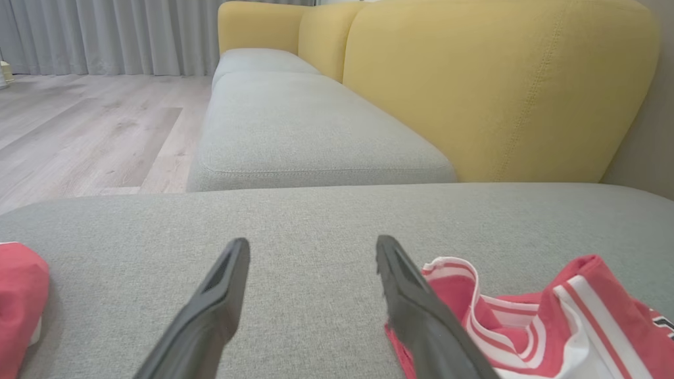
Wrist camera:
(1) Please tell me the depth of pixel (74,211) as seen from the camera.
[A] 353 mm
[B] 211 mm
Solution: [A]
(2) the camera and pixel (27,259) less than 500 mm apart?
[A] No
[B] Yes
Solution: [B]
(3) Answer this for the image: pixel (139,192) closer to the camera than pixel (166,113)?
[A] No
[B] Yes
Solution: [B]
(4) How far back is pixel (37,144) relative to pixel (524,370), as seen by the camera?
[A] 641 mm
[B] 1256 mm
Solution: [B]
(5) Please tell me the depth of pixel (281,125) as seen from the camera.
[A] 511 mm
[B] 730 mm
[C] 358 mm
Solution: [B]
(6) Can you measure pixel (27,259) to pixel (166,113)?
[A] 4170 mm
[B] 2116 mm
Solution: [B]
